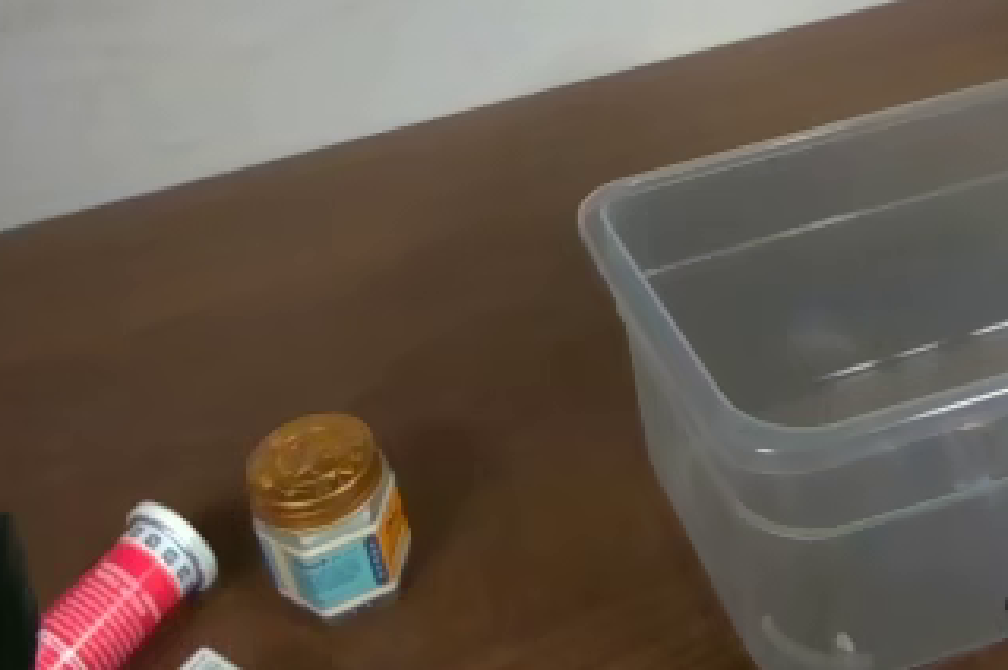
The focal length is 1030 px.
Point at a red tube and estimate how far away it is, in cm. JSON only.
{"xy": [159, 564], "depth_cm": 30.8}
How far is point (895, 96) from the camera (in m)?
0.577
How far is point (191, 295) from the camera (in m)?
0.499
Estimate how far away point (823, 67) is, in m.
0.624
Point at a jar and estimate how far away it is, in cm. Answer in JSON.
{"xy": [320, 478], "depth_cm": 29.5}
